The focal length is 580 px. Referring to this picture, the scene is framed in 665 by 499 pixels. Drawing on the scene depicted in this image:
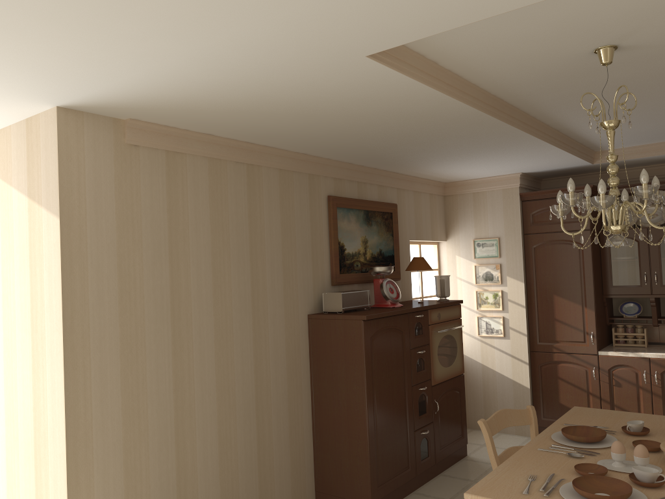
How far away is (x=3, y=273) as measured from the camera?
309 centimetres

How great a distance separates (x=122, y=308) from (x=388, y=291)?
6.93 feet

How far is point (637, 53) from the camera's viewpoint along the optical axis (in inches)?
105

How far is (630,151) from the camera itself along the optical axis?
16.2 feet

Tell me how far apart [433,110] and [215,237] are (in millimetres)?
1476

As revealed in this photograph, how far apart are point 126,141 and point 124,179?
0.20 m

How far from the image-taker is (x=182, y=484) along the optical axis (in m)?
3.20

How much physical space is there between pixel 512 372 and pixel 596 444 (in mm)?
2848

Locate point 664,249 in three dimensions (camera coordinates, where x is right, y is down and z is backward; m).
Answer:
(2.92, 0.00, -5.06)

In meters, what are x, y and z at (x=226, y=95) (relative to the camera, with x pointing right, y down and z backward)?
(-0.49, -0.72, -2.70)

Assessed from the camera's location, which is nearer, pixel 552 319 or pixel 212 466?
pixel 212 466

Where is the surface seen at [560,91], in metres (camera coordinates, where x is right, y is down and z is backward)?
(1.28, -0.88, -3.23)

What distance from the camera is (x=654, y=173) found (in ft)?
17.6

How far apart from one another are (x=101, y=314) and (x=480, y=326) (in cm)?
391

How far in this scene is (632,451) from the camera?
2.63 m

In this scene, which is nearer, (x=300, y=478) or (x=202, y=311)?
(x=202, y=311)

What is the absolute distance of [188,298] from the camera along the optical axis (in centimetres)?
330

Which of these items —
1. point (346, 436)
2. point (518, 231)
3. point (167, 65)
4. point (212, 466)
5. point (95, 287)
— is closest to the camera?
point (167, 65)

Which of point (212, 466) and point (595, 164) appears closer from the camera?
point (212, 466)

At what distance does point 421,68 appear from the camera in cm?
260

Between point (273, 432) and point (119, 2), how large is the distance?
2837mm

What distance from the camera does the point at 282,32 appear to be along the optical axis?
2.01 metres

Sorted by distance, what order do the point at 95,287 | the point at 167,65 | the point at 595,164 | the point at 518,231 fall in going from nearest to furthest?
the point at 167,65 → the point at 95,287 → the point at 595,164 → the point at 518,231
